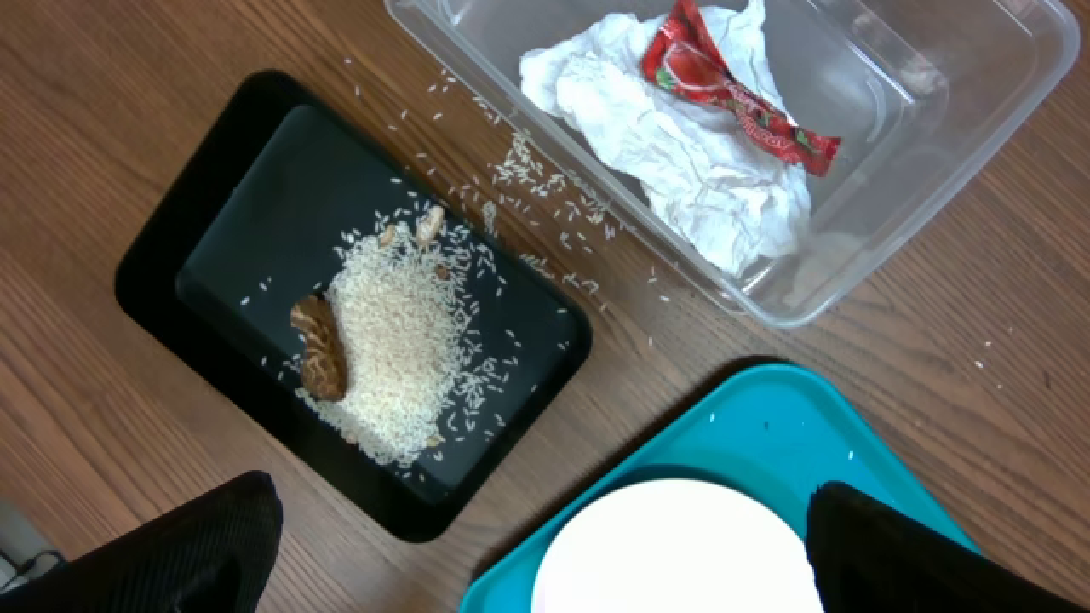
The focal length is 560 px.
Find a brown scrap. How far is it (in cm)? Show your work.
Position in the image: (321, 343)
Edge pixels: (309, 297), (330, 400)
Size in pixels = √((330 - 309)² + (400 - 297)²) = 105 px
Real size ≈ 7.0 cm
Depth = focal length × real size / size in pixels = 560 × 7.0 / 105 = 37.3 cm
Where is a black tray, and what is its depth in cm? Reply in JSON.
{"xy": [206, 240], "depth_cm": 38.3}
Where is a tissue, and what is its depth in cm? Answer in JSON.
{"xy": [682, 155], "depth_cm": 31.1}
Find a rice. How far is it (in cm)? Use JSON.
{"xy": [401, 332], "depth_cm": 37.3}
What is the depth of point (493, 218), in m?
0.367
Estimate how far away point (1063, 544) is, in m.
0.346
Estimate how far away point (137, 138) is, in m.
0.386
